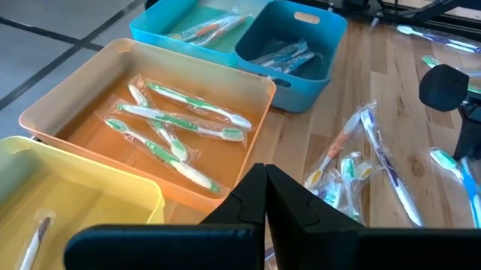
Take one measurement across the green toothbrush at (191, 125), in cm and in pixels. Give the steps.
True span ~ 18.7 cm
Opposite edges: (117, 108), (243, 137)
Span in pixels = sqrt((243 - 117)**2 + (137 - 108)**2) = 129 px
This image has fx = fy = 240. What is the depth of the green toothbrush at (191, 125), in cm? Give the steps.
Depth = focal length * true span / span in pixels = 240 * 18.7 / 129 = 34.8 cm
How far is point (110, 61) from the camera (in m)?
0.366
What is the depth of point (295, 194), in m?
0.074
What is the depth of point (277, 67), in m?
0.385
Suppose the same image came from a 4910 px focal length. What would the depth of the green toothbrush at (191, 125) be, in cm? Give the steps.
Depth = focal length * true span / span in pixels = 4910 * 18.7 / 129 = 711.8 cm
